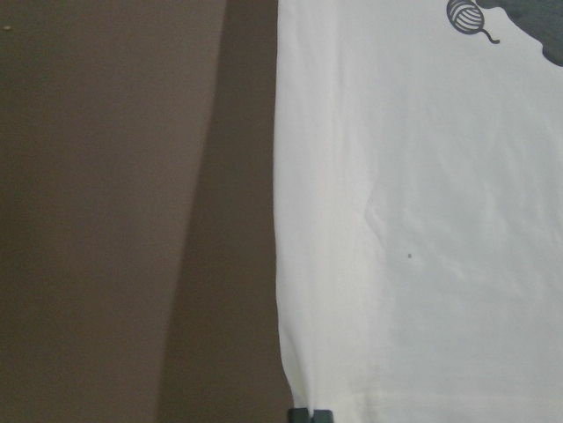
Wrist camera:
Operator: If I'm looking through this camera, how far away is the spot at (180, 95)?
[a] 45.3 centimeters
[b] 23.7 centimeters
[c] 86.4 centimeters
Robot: [b] 23.7 centimeters
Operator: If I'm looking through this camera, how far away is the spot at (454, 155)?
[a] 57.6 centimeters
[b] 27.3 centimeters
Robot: [b] 27.3 centimeters
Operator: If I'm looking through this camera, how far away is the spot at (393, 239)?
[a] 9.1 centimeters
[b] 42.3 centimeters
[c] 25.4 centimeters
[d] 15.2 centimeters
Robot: [c] 25.4 centimeters
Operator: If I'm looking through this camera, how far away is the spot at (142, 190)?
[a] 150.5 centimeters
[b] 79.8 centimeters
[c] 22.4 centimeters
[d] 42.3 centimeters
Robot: [c] 22.4 centimeters
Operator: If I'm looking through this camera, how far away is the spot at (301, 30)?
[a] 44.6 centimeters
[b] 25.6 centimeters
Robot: [b] 25.6 centimeters
